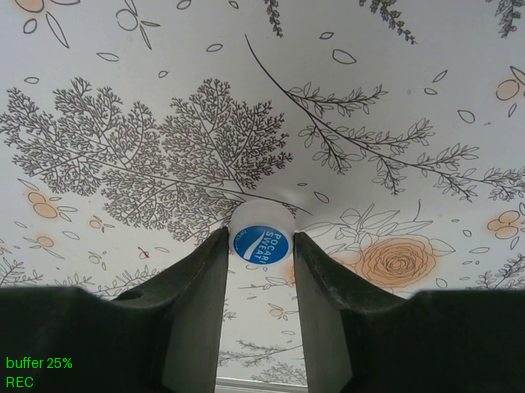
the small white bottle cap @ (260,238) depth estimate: 13.9 centimetres
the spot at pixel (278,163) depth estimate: 13.5 centimetres
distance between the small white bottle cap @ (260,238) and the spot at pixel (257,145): 3.9 centimetres
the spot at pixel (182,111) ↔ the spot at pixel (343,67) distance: 6.1 centimetres
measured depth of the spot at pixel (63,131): 13.2 centimetres
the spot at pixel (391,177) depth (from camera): 13.5 centimetres
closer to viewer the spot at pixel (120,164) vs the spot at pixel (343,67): the spot at pixel (343,67)
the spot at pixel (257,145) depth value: 13.0 centimetres
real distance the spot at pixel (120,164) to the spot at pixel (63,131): 2.5 centimetres
